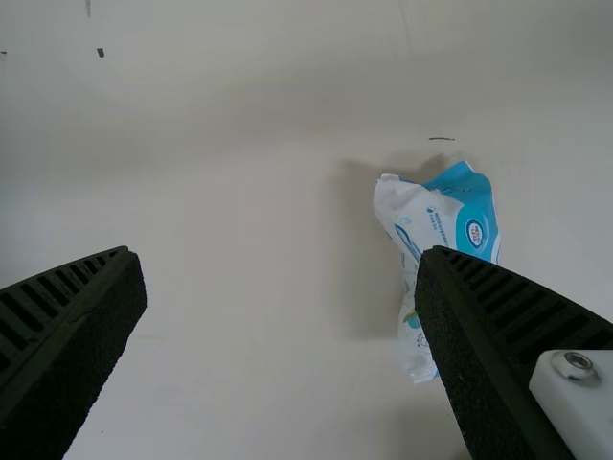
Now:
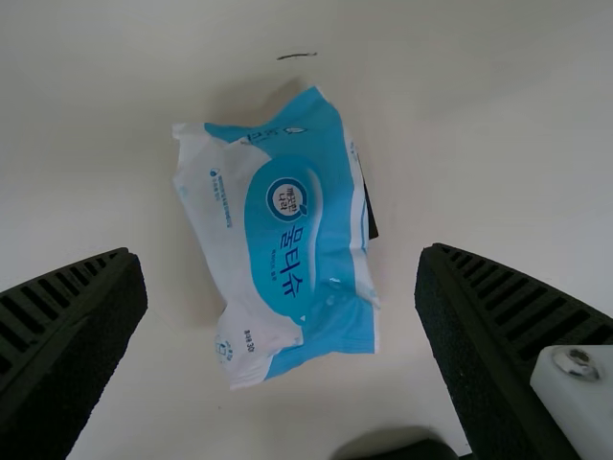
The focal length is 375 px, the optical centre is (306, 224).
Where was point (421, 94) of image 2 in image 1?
[511, 176]
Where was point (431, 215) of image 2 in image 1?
[518, 260]
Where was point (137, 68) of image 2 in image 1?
[327, 135]
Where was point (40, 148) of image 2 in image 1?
[245, 184]
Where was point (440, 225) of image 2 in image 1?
[523, 269]
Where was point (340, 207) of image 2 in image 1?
[492, 243]
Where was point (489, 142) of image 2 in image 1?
[553, 212]
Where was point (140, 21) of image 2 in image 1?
[332, 104]
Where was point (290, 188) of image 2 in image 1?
[476, 226]
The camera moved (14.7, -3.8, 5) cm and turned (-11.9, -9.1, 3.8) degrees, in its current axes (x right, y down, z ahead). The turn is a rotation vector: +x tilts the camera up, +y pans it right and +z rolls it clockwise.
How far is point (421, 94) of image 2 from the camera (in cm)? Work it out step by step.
In image 1: (511, 176)
Lens distortion: small
Corrected for the turn = (511, 176) rotated by (11.9, 9.1, -3.8) degrees = (605, 64)
Shift in x = 605 - 421 = 184 px
Pixels from centre = 605 - 306 = 299 px
Depth = (focal length * move right - pixels from centre * move ahead) / shift = (375 * 14.7 - 299 * 5) / 184 = (5512.5 - 1495) / 184 = 4017.5 / 184 = 21.8 cm
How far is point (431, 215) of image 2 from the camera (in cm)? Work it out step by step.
In image 1: (518, 260)
Lens distortion: small
Corrected for the turn = (518, 260) rotated by (11.9, 9.1, -3.8) degrees = (606, 163)
Shift in x = 606 - 431 = 175 px
Pixels from centre = 606 - 306 = 300 px
Depth = (focal length * move right - pixels from centre * move ahead) / shift = (375 * 14.7 - 300 * 5) / 175 = (5512.5 - 1500) / 175 = 4012.5 / 175 = 22.9 cm
